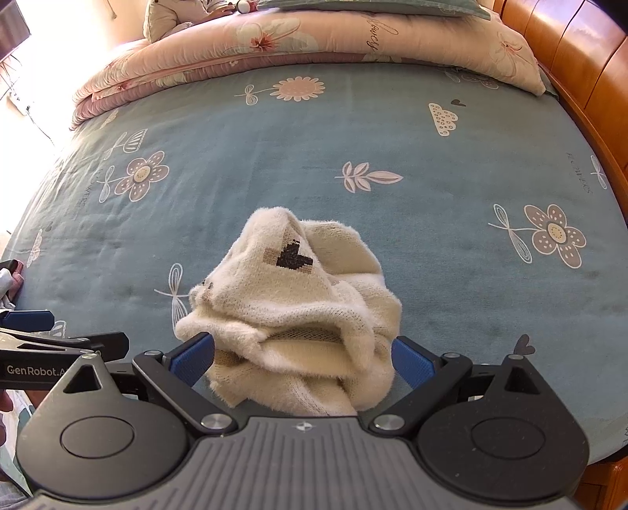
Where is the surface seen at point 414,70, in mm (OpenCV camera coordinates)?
(334, -602, 686)

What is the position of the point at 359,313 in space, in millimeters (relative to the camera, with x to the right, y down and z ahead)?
(56, 44, 289)

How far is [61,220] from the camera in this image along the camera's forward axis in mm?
636

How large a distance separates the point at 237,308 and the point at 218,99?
28.65 inches

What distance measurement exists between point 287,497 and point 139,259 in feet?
1.905

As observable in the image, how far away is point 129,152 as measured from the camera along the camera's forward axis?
695 mm

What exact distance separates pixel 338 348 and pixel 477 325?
23.6cm

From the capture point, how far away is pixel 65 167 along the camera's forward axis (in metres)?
0.776

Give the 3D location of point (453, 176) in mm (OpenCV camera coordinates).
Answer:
(291, -181, 493)

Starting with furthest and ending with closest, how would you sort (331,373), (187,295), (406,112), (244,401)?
(406,112), (187,295), (244,401), (331,373)

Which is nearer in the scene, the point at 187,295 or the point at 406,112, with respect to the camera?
the point at 187,295

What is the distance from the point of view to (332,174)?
1.751 feet

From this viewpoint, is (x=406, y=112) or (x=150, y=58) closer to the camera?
(x=406, y=112)

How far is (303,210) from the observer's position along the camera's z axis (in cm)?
50.9

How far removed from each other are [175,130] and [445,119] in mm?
707

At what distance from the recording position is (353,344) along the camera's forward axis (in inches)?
11.08

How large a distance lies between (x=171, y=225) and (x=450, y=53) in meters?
0.876

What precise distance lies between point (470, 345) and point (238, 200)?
0.471m

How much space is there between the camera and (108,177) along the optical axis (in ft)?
2.175

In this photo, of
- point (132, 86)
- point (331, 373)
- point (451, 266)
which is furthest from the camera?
point (132, 86)

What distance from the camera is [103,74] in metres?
0.775

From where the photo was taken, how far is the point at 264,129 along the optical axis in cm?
62.3

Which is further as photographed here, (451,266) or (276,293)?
(451,266)
